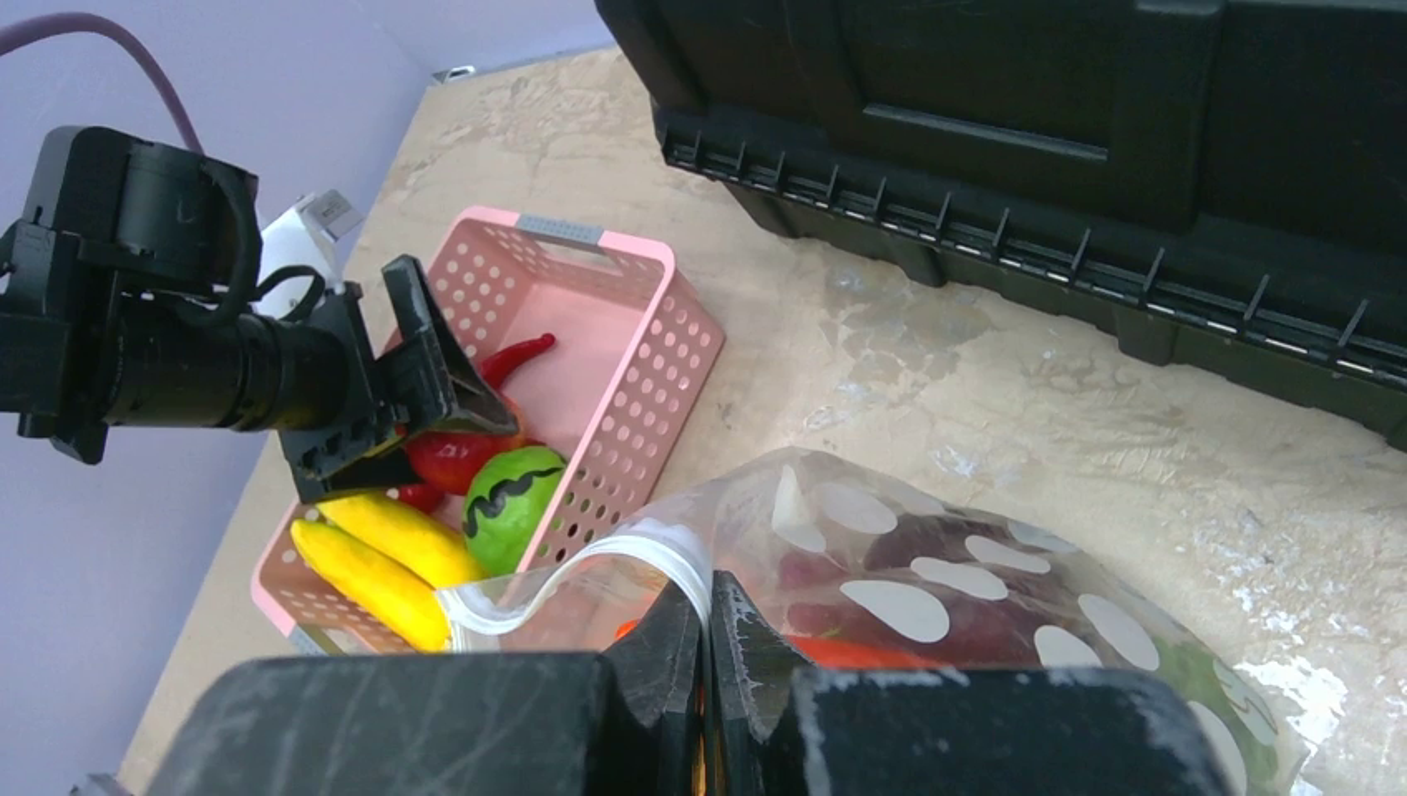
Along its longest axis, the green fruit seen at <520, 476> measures 69 mm.
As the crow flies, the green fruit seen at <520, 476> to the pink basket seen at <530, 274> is 211 mm.
